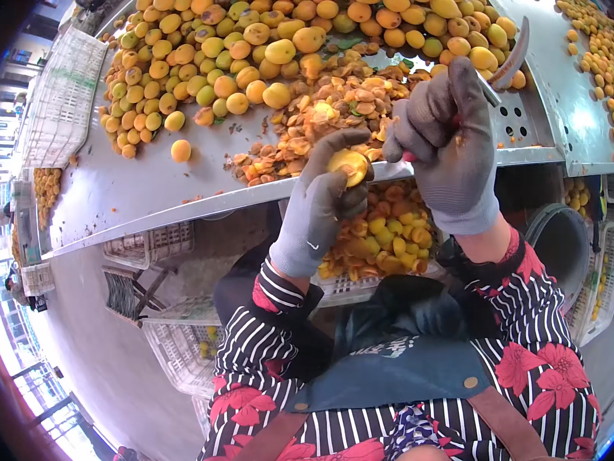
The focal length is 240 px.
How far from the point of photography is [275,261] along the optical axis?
250 millimetres

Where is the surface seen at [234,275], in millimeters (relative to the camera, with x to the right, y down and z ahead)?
(-126, 77, 391)

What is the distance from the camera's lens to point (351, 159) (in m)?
0.233

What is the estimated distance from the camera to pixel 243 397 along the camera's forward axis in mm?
215

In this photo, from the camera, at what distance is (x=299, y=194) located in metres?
0.227

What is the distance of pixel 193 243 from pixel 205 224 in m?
0.102

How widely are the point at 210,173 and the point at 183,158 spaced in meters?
0.073

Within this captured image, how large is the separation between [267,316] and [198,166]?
1.139 ft

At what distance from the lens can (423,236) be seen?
0.484m

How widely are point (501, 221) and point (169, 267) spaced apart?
1145mm

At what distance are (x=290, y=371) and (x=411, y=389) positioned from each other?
0.210 m

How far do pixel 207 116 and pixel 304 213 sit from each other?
0.305 meters

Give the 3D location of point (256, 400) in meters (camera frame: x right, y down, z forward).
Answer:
(-0.057, 0.179, 0.198)

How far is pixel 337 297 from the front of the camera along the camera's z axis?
0.541 metres

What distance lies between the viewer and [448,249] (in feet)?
0.801

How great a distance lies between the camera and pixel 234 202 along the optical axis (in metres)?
0.344

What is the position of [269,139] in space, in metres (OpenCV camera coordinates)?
(-0.067, -0.155, 0.384)

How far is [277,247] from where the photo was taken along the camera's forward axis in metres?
0.246
